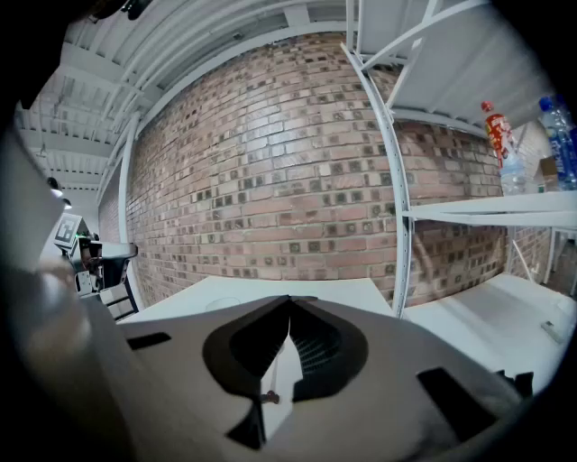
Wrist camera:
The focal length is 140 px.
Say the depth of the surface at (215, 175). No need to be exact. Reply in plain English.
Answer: Measured from the camera, the surface at (215, 175) is 646 mm away.
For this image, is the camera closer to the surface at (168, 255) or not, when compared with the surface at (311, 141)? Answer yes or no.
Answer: no
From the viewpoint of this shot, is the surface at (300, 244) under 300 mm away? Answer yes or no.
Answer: no
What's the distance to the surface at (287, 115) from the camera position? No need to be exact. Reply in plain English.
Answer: The surface at (287, 115) sits 529 mm from the camera.
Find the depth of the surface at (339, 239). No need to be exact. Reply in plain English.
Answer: From where the picture was taken, the surface at (339, 239) is about 518 mm away.
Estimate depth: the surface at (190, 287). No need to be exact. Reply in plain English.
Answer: The surface at (190, 287) is at a depth of 536 mm.
